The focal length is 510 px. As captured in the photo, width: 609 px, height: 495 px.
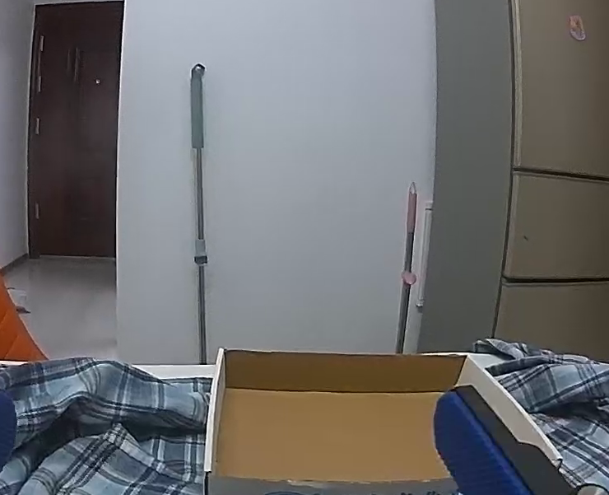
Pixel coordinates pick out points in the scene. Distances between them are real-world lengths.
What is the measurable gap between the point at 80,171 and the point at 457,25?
10.796ft

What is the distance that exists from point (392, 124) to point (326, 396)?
1.187m

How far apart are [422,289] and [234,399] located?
1254mm

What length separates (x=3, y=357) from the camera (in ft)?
2.728

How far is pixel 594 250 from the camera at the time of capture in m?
1.132

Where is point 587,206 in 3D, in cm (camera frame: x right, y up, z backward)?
(70.1, 9.7, -110.3)

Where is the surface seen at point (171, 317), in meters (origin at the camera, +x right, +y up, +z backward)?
(-0.396, -0.212, -1.474)

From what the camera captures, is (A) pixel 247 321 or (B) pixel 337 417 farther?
(A) pixel 247 321

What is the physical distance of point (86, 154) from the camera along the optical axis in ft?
12.151

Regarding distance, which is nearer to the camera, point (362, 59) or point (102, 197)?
point (362, 59)

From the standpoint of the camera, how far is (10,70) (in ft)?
10.363

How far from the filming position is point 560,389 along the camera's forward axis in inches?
16.92

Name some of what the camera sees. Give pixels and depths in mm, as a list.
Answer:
- empty cardboard box [331, 432]: 391 mm
- mop [200, 219]: 1424 mm
- fridge [555, 141]: 1057 mm
- blue plaid cloth [78, 477]: 289 mm
- doorway [75, 132]: 3663 mm

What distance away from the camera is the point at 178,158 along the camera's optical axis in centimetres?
139.7

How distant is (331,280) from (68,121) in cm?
306.7

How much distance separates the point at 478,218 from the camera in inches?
49.22

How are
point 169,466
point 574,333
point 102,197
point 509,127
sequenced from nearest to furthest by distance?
point 169,466 < point 509,127 < point 574,333 < point 102,197

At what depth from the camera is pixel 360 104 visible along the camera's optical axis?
1.467 metres
